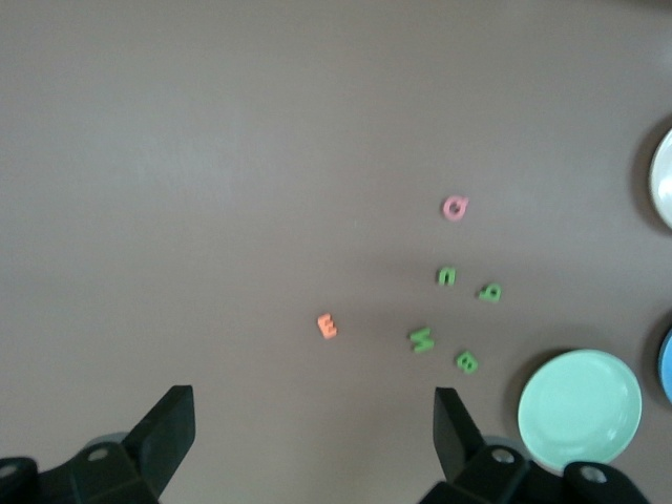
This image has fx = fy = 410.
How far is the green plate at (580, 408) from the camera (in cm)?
64.0
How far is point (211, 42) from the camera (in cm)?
56.7
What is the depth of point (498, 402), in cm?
65.4
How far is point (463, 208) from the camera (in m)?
0.607
